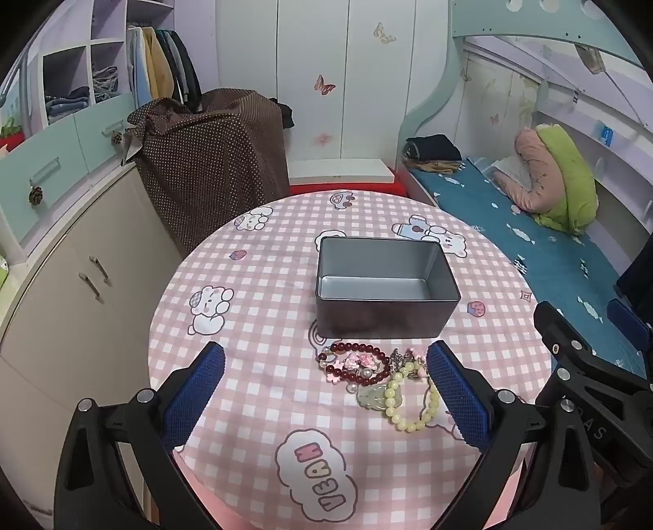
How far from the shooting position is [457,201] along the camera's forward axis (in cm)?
110.3

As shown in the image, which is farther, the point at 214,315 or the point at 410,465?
the point at 214,315

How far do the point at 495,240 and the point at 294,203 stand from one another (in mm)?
868

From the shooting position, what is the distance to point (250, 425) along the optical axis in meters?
0.203

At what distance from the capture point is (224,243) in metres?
0.401

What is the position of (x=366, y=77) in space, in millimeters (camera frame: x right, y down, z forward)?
(231, -1179, 1171)

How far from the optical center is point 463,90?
1.176 meters

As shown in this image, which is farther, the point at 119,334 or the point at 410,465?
the point at 119,334

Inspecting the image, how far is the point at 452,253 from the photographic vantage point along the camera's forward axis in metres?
0.383

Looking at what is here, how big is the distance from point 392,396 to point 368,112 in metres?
1.607

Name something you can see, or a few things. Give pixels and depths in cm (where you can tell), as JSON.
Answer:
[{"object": "dark red bead bracelet", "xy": [359, 362]}, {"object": "pale yellow bead bracelet", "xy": [408, 403]}, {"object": "round table", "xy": [253, 326], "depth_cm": 28.7}, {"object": "empty grey metal box", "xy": [386, 287], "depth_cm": 32.8}, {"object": "green pendant", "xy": [374, 398], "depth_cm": 22.4}]

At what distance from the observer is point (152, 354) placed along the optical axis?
0.811 ft

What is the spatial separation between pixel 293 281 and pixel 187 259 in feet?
0.627

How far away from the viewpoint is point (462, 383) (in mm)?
75

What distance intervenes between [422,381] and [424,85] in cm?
169.8

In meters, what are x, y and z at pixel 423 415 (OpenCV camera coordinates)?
(0.095, 0.140, 0.209)

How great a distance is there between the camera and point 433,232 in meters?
0.421

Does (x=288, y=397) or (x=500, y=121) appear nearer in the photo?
(x=288, y=397)
